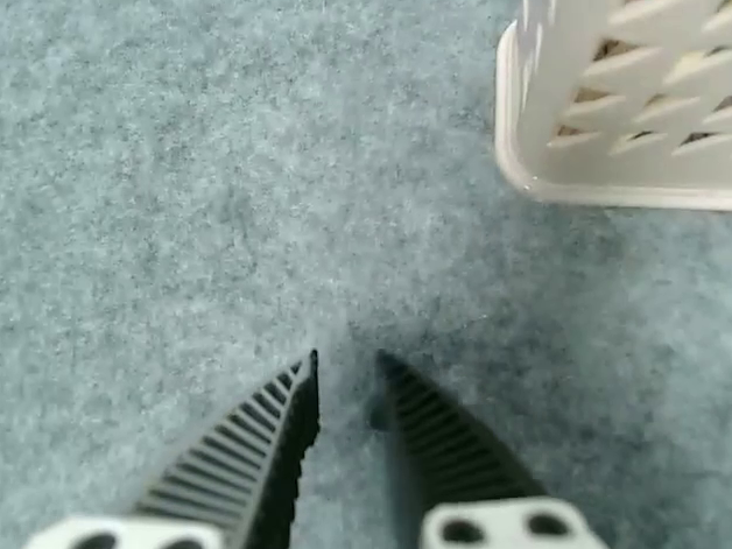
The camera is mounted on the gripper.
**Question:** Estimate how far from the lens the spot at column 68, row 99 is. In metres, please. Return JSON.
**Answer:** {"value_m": 0.173}

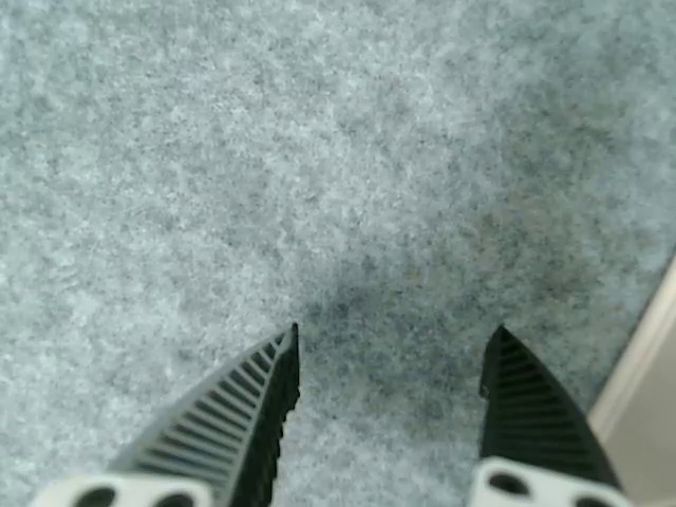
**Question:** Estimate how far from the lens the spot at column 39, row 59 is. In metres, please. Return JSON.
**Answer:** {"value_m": 0.128}

